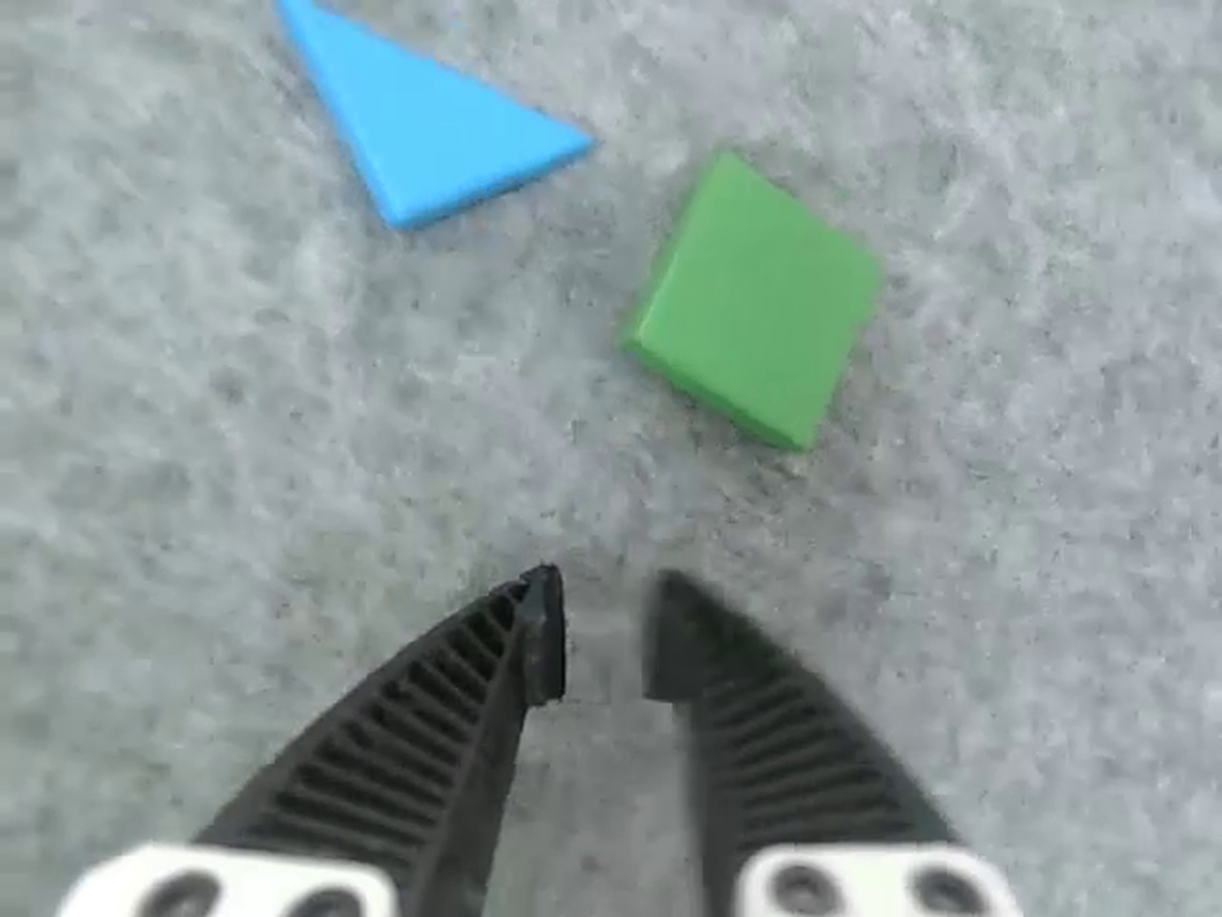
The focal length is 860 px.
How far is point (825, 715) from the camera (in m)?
0.10
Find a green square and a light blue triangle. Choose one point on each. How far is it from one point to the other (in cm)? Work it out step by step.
Green square: at (753, 298), depth ≈ 14.0 cm
Light blue triangle: at (430, 127), depth ≈ 12.5 cm
Gap across the image ≈ 5.4 cm
Depth gap = 14.0 - 12.5 = 1.5 cm
Distance = √(gap across the image² + depth gap²) = √(5.4² + 1.5²) = 5.6 cm
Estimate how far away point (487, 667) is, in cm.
10.8
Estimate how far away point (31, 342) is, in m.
0.12
